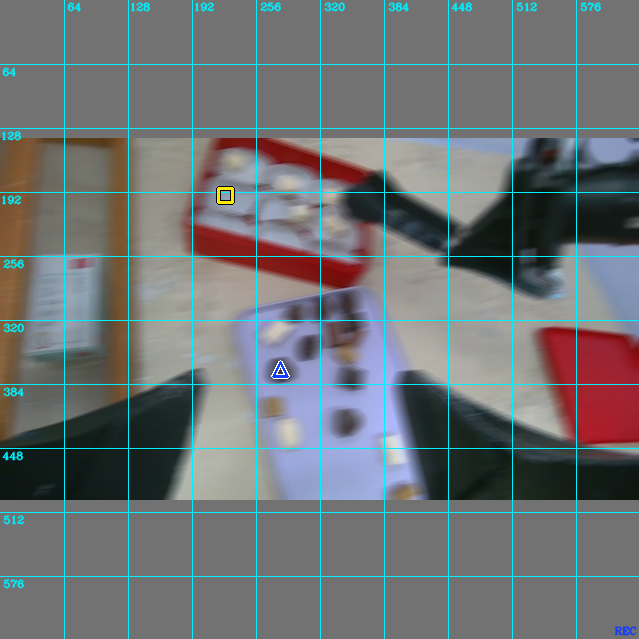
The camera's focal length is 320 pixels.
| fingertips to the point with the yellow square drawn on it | 41.2 centimeters |
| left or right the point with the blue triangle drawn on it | left |
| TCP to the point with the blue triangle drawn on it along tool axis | 14.7 centimeters |
